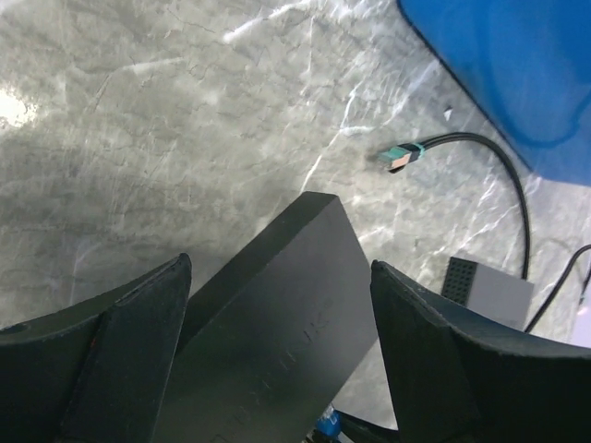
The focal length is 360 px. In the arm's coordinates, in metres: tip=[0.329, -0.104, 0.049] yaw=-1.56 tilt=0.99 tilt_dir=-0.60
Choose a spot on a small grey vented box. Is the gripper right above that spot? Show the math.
Small grey vented box: pixel (491, 293)
Going straight down, the gripper lands at: (254, 259)
Error right in the image ≈ 0.250 m
Error up in the image ≈ -0.065 m
Image right, in the arm's axes = (cos(yaw), sin(yaw)) = (cos(-1.56), sin(-1.56)) = (0.011, -1.000)
Image up, in the arm's axes = (-sin(yaw), cos(yaw)) = (1.000, 0.011)
Move = error right · image right + error up · image up = 0.250 · (0.011, -1.000) + (-0.065) · (1.000, 0.011) = (-0.062, -0.251) m
Target = tip + move = (0.329, -0.104) + (-0.062, -0.251) = (0.267, -0.355) m
Distance to move = √((-0.062)² + (-0.251)²) = 0.259 m
Lined up (within 0.02 m)? 0.259 ≥ 0.02, so no
